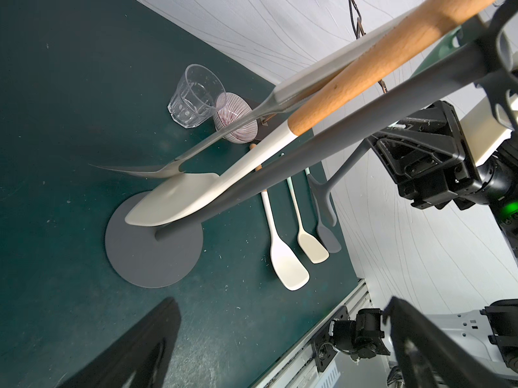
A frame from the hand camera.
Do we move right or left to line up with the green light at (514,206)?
right
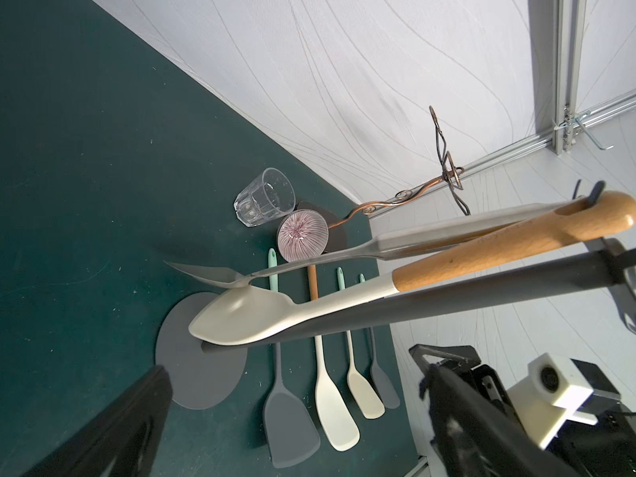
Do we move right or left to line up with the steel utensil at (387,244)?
right
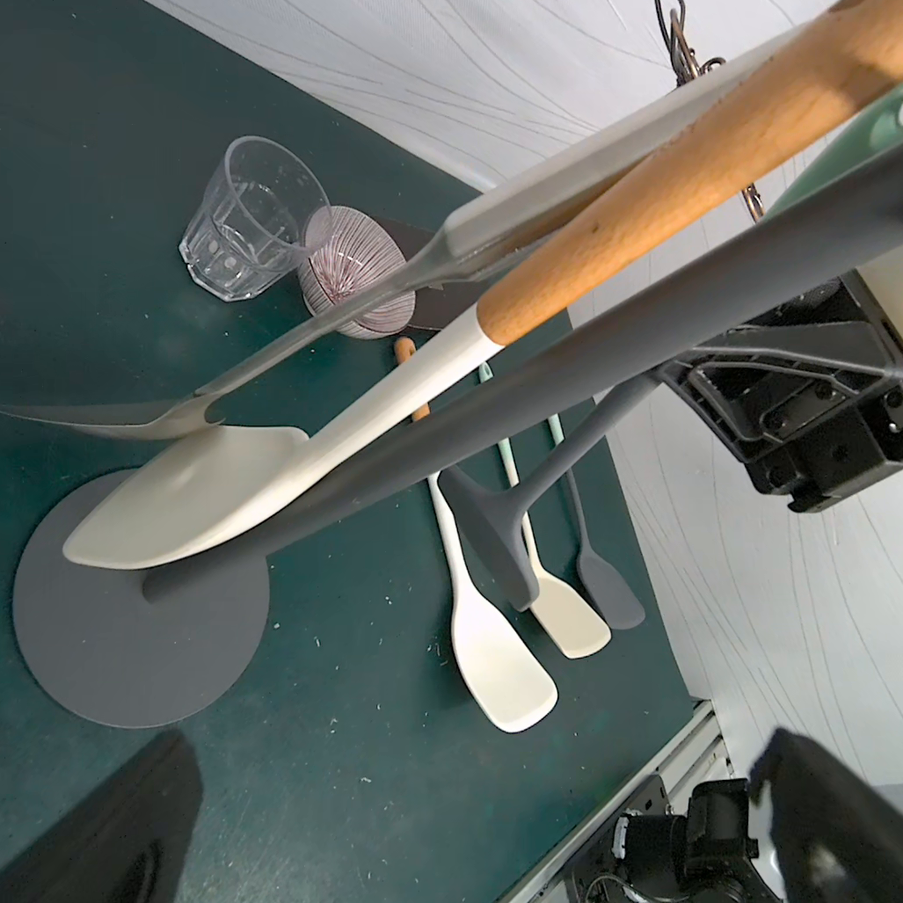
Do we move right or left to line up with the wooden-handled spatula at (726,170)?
right
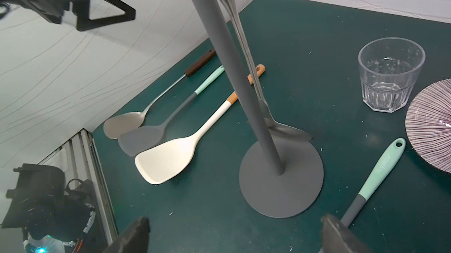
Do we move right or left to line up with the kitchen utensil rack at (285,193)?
right
